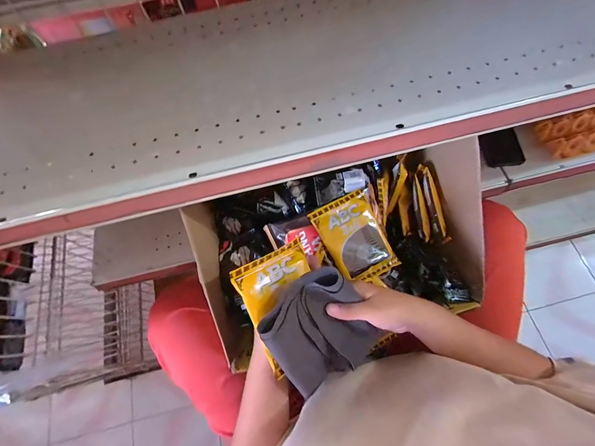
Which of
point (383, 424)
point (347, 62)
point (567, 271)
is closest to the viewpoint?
point (383, 424)

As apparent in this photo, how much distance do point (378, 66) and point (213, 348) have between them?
1.527ft

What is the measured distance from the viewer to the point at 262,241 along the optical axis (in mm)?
427

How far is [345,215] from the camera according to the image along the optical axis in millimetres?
419

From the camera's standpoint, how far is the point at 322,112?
0.33 metres

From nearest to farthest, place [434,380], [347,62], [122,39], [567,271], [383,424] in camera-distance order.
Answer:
[383,424], [434,380], [347,62], [122,39], [567,271]

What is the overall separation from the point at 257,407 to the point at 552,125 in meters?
0.78

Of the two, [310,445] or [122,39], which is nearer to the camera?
[310,445]

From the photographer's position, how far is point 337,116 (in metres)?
0.33

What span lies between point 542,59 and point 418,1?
0.18 m

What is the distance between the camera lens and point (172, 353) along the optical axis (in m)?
0.44

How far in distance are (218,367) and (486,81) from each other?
53.8cm

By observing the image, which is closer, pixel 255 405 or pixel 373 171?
pixel 255 405

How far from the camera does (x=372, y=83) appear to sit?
0.34 m

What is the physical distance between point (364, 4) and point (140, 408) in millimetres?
1309

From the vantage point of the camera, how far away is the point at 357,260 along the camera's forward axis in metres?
0.41

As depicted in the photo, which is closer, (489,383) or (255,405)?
(489,383)

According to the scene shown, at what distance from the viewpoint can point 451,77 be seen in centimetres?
33.9

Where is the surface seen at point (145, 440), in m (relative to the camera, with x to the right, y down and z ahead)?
(-0.523, 0.748, 0.946)

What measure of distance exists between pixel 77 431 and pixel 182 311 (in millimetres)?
1043

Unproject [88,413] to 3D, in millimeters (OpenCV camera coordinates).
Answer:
(-785, 715, 1036)

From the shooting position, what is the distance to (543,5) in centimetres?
35.3

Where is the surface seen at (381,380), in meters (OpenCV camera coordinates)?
(0.097, 0.181, 0.316)
